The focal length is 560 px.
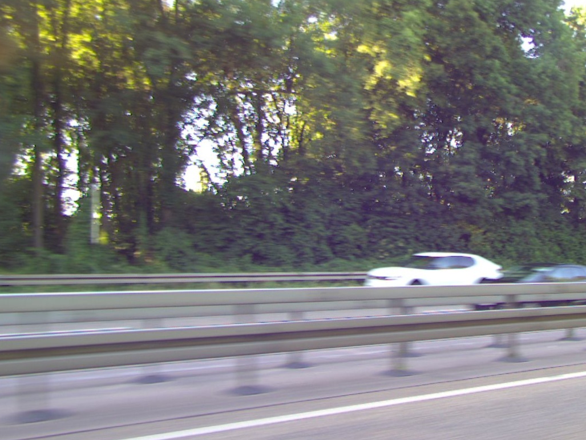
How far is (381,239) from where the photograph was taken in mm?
28305

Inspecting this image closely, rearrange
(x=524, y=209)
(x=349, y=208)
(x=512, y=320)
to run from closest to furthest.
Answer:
(x=512, y=320) < (x=349, y=208) < (x=524, y=209)

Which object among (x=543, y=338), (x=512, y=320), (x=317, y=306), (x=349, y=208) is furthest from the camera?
(x=349, y=208)

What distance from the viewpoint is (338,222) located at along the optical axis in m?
27.9

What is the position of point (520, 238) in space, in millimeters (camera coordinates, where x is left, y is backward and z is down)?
(-13047, -31057, 985)

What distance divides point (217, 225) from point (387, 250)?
871 centimetres

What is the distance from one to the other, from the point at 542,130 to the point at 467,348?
916 inches

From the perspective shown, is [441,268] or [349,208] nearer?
[441,268]

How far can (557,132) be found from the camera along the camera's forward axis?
1159 inches

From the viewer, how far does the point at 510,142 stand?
29945 mm

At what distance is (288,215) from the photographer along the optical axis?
27.3 metres

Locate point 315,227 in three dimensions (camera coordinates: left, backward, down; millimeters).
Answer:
(-1154, -26950, 335)

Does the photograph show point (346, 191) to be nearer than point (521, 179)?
Yes

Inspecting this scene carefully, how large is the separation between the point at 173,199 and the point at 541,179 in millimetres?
21740

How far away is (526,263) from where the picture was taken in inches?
1223

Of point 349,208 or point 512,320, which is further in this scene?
point 349,208

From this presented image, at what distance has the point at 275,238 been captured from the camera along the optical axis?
26786 millimetres

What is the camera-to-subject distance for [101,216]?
2546 centimetres

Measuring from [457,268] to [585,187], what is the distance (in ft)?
61.1

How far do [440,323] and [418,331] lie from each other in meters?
0.41

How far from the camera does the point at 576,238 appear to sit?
32.8 metres

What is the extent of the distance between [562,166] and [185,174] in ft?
75.0

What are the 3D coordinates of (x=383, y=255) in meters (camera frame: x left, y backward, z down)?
(-4.38, -26.59, 1.62)
